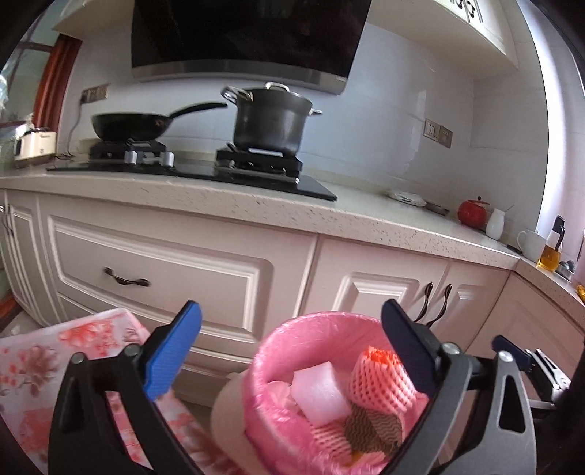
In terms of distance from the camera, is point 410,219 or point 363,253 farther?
point 410,219

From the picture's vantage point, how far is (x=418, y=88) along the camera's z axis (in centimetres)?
73.9

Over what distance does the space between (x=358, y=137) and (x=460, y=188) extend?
0.623 meters

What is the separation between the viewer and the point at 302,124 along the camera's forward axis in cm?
54.3

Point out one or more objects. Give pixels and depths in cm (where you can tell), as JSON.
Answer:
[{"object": "pot", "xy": [270, 120], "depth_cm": 49.0}, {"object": "floral cloth", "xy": [36, 365]}, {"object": "pink liner", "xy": [270, 351], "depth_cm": 22.1}, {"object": "brown patterned scrap", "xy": [373, 428]}, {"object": "white foam block", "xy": [319, 390], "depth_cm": 22.0}, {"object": "wok", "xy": [127, 124], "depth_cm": 45.1}]

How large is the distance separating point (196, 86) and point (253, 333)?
0.937 m

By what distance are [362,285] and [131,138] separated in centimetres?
72.5

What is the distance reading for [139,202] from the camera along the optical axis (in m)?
0.304

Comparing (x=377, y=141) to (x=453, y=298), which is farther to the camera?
(x=377, y=141)

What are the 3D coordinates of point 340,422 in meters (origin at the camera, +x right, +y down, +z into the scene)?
(0.059, 0.220, 0.202)

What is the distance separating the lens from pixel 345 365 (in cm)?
32.4

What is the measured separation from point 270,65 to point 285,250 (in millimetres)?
700

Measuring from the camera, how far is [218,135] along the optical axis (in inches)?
31.99

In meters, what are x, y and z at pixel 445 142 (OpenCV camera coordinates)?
(0.745, -0.473, 0.828)

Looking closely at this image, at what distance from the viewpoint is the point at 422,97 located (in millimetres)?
753

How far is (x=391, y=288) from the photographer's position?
0.412 m

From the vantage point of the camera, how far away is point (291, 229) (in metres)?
0.352

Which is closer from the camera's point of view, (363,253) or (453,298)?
(363,253)
